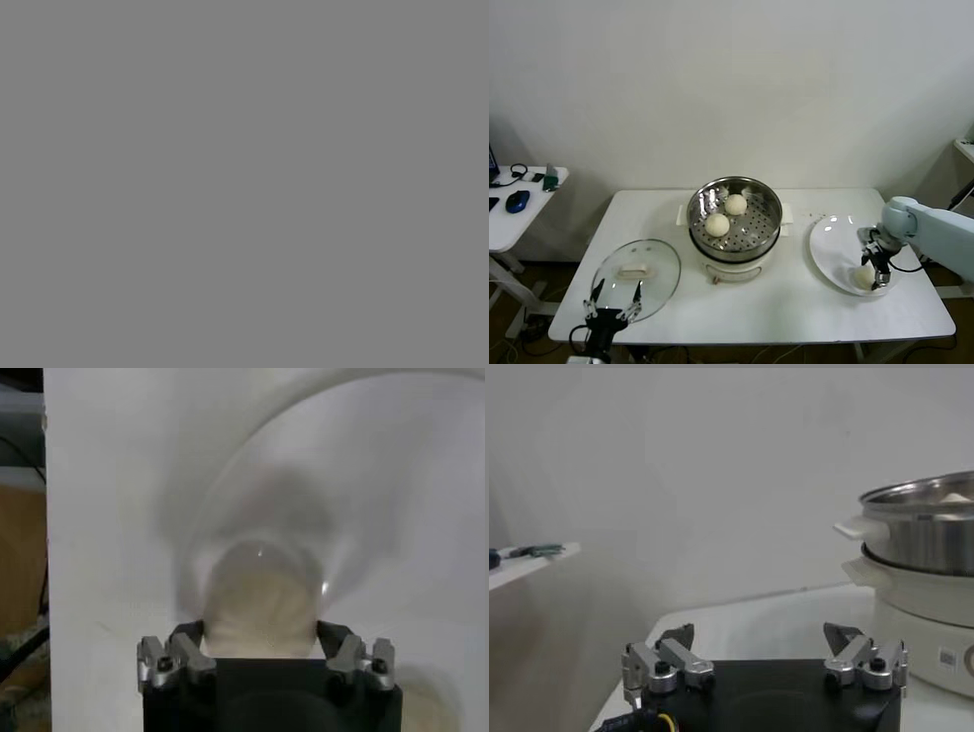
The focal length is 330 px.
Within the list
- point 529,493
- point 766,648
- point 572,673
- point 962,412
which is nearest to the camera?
point 766,648

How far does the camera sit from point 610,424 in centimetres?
69.4

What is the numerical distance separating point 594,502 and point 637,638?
1.115 ft

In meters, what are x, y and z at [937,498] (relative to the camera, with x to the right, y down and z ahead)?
(0.332, -0.083, 0.507)

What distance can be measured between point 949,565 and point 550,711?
38.69 inches

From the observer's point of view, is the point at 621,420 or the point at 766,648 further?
the point at 621,420

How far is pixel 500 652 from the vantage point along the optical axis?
33.08 inches

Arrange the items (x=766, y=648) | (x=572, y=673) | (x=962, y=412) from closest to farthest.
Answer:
(x=766, y=648)
(x=962, y=412)
(x=572, y=673)

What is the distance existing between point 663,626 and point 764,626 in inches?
8.87

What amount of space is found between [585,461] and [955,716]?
0.766 metres

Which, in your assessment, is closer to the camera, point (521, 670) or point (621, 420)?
point (621, 420)

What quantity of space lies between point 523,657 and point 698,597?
486 millimetres

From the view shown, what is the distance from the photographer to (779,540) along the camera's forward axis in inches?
28.50

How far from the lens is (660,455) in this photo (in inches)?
27.58

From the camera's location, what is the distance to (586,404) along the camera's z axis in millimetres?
688

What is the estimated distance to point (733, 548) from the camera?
0.736 meters

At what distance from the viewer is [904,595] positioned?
36.3cm

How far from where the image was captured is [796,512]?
0.707 meters

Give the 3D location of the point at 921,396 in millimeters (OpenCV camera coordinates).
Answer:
(380, -307, 633)

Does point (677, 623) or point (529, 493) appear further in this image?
point (529, 493)

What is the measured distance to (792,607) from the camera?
0.656m

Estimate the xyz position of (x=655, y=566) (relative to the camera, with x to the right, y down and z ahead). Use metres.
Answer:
(-0.175, 0.038, 0.759)

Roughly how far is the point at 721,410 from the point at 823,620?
18.18 inches
